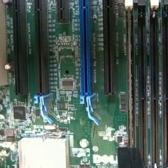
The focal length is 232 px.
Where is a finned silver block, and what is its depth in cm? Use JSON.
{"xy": [42, 159], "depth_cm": 20.9}
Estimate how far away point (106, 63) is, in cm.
20.2
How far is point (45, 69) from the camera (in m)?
0.207
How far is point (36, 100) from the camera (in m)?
0.202
